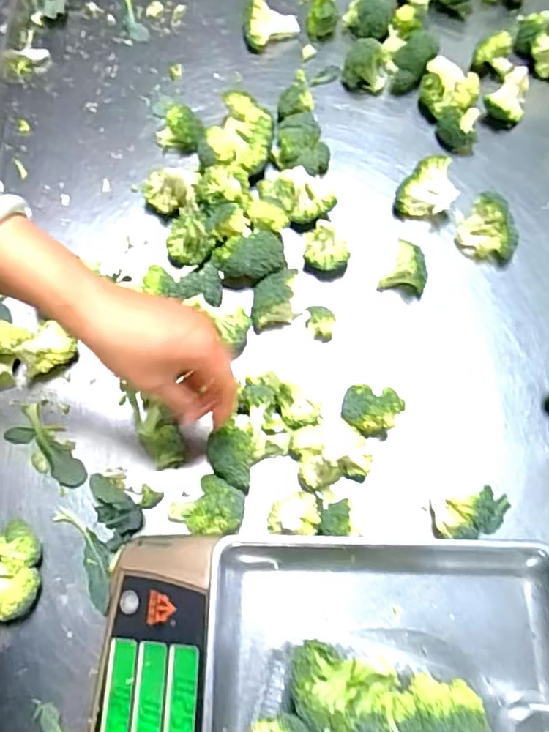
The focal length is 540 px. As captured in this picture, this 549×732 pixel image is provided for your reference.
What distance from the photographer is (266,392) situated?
0.501 m

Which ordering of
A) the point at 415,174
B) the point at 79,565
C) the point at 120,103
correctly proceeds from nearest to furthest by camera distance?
the point at 79,565 < the point at 415,174 < the point at 120,103

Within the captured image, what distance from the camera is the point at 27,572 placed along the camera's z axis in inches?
17.85

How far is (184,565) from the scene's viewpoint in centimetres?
42.7

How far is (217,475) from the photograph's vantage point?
1.578 feet

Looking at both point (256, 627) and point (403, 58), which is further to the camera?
point (403, 58)

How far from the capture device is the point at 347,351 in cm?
57.7

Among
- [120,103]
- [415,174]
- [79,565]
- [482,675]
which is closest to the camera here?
[482,675]

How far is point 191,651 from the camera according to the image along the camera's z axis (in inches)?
15.83

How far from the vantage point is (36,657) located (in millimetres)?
454

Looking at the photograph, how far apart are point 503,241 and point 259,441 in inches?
13.14

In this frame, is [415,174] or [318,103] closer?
[415,174]

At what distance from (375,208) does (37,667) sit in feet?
1.833

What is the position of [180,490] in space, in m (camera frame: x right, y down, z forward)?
(-0.088, 0.116, 0.508)

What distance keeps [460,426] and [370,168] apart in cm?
31.8

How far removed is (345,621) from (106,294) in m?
0.275

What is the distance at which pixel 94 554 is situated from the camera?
0.481m

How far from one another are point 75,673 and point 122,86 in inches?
24.78

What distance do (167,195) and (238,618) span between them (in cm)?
41.8

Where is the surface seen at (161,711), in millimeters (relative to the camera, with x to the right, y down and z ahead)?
(-83, 253, 399)

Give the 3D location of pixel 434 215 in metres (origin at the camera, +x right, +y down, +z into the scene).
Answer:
(0.179, -0.169, 0.611)

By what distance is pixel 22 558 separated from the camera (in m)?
0.454
